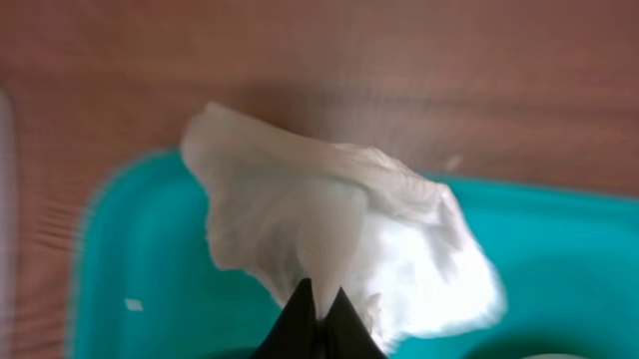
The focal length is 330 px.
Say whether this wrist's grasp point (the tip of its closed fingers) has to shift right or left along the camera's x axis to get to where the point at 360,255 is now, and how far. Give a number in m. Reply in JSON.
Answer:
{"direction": "right", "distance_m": 0.020}

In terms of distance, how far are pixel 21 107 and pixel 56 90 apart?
0.062ft

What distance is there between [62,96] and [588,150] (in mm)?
271

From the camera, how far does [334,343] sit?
60mm

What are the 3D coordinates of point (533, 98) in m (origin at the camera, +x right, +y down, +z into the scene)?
(0.111, -0.043, 0.168)

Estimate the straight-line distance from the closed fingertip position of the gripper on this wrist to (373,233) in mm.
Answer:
65

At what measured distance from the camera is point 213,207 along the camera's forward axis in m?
0.160

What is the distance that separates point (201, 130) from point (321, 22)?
8.1 cm

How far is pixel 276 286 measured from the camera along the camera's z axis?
0.158m

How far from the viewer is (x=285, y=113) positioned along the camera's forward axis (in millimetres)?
164

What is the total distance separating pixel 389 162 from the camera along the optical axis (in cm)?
16.3

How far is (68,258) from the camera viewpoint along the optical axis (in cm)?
16.1

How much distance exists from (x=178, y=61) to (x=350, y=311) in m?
0.148

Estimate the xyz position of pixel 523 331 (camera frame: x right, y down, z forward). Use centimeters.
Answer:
(10.7, 8.0, 16.9)

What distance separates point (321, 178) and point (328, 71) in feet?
0.182

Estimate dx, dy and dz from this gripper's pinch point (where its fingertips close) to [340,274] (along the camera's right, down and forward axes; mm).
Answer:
(10, 10, 54)

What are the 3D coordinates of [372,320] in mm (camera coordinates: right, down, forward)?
(25, 67, 155)

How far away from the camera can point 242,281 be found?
16.3cm

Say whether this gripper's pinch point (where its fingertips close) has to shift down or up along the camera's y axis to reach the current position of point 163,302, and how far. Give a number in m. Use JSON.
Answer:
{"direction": "down", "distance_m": 0.028}

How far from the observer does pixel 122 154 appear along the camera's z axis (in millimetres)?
161

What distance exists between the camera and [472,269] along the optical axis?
0.160 m

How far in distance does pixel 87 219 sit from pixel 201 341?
3.15 inches
